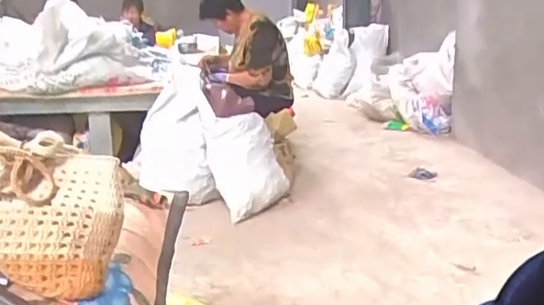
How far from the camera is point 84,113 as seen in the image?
7.994 feet

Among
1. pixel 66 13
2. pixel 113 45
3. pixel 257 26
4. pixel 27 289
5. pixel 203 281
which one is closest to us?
pixel 27 289

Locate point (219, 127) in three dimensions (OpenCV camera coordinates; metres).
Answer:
(-0.213, -0.101, 2.262)

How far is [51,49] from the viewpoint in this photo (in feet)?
7.69

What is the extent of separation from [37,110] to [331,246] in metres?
1.38

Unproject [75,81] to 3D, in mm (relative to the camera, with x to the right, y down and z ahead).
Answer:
(-809, -295, 2271)

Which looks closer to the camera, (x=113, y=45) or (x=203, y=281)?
(x=203, y=281)

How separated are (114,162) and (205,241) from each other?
4.715 ft

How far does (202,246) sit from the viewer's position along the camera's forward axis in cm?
199.7

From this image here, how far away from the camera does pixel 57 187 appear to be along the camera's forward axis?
0.63m

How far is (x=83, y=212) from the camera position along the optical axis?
61.7 cm

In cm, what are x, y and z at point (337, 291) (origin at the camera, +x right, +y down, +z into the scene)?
(20.1, 43.0, 174.6)

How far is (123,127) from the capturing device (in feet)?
7.84

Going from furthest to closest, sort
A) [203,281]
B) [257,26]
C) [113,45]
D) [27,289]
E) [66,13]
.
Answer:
[257,26] → [113,45] → [66,13] → [203,281] → [27,289]

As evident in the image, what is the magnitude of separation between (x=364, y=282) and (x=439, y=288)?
0.23 metres

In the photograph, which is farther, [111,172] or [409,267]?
[409,267]

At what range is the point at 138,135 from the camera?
2.37 meters

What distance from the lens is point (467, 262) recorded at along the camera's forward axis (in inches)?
76.60

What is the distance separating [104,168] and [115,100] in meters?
1.91

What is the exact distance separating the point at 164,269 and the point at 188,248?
1.19 metres

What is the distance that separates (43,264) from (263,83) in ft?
7.91

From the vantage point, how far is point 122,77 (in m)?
2.56

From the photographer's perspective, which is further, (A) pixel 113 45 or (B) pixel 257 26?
(B) pixel 257 26
